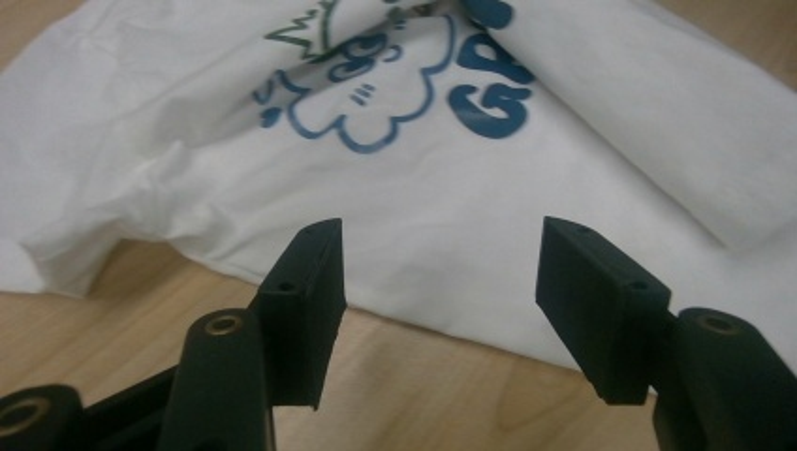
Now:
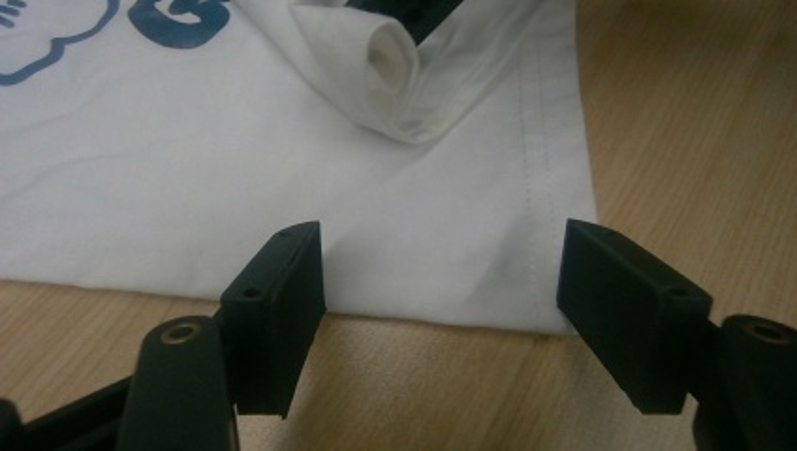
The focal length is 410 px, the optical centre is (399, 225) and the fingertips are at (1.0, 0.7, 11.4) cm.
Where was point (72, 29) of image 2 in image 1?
[402, 110]
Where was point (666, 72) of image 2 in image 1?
out of view
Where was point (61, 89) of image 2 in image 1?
[403, 162]
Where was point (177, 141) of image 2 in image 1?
[502, 221]
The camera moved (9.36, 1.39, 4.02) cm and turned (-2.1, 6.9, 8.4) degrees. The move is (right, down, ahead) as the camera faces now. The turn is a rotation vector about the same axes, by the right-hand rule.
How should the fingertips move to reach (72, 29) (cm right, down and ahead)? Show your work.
In image 1: (402, 110)
Lens distortion: small
Corrected for the turn = (402, 110) rotated by (2.1, -6.9, -8.4) degrees = (334, 97)
Parallax in x = 334 - 72 = 262 px
Pixels from centre = 334 - 399 = -65 px
Depth = (focal length * move right - pixels from centre * move ahead) / parallax = (410 * 9.36 - (-65) * 4.02) / 262 = (3837.6 - (-261.3)) / 262 = 4098.9 / 262 = 15.6 cm
Right of the camera: about -12.6 cm
Down from the camera: about -7.6 cm
Offset = (right, down, depth) - fingertips = (-12.6, -7.6, 15.6) - (1.0, 0.7, 11.4) = (-13.6, -8.3, 4.2) cm
Between the fingers? no
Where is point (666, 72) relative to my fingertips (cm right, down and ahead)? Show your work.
In image 1: out of view, so can't triangulate
Depth by eye: about 14.5 cm
Right of the camera: about 9.6 cm
Down from the camera: about -5.5 cm
Offset = (right, down, depth) - fingertips = (9.6, -5.5, 14.5) - (1.0, 0.7, 11.4) = (8.6, -6.2, 3.1) cm
Between the fingers? no
